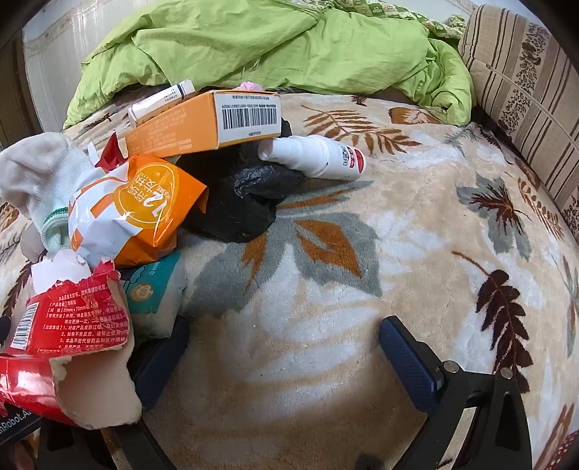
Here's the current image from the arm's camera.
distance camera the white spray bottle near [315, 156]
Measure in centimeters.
approx. 13.3 centimeters
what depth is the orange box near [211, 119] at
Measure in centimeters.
approx. 7.6 centimeters
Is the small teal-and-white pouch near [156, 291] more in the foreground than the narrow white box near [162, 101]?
yes
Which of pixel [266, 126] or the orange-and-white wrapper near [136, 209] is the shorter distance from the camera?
the orange-and-white wrapper near [136, 209]
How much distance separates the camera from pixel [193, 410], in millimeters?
approx. 72 millimeters
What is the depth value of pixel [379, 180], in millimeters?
approx. 187 millimeters
